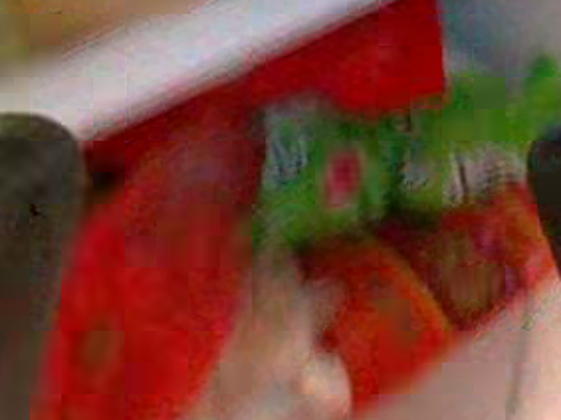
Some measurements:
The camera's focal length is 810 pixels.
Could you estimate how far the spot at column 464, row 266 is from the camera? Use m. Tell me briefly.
Somewhere near 0.409 metres.
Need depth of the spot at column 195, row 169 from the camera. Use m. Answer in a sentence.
I'd say 0.341 metres.
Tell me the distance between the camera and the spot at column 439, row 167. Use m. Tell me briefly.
Maybe 0.376 metres.
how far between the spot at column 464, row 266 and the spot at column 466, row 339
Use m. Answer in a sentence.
That's roughly 0.038 metres.
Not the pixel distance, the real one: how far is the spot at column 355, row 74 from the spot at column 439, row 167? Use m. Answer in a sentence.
It's about 0.067 metres.
